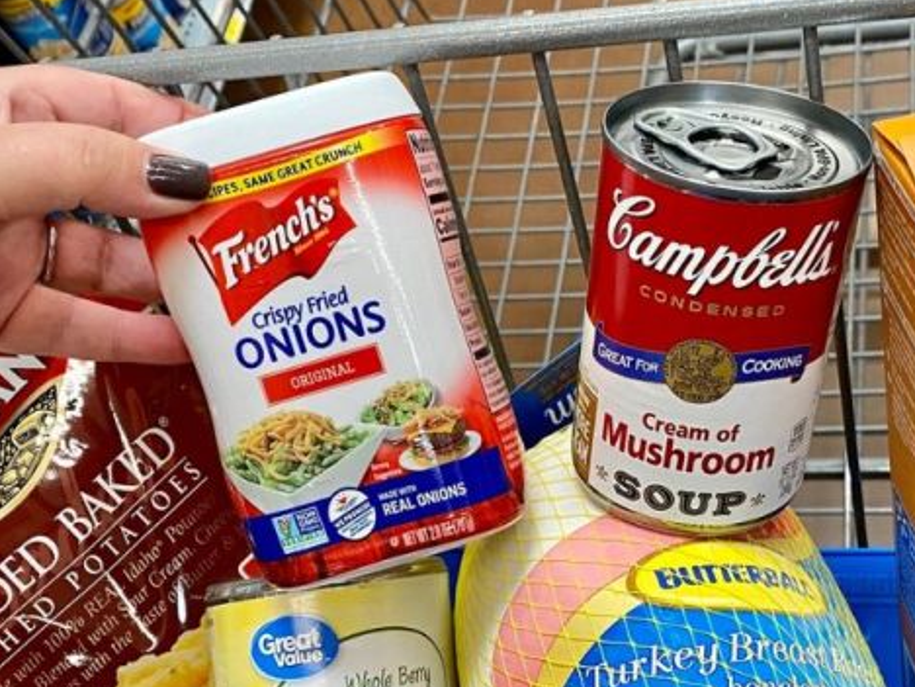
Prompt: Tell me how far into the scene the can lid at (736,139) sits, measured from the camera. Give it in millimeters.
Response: About 490 millimetres

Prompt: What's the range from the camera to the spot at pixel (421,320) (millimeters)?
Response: About 520 millimetres

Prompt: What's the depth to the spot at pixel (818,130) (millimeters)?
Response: About 498 millimetres

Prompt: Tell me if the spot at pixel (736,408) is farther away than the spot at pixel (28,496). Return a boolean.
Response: False

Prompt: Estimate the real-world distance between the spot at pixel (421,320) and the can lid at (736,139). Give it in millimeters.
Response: About 90 millimetres

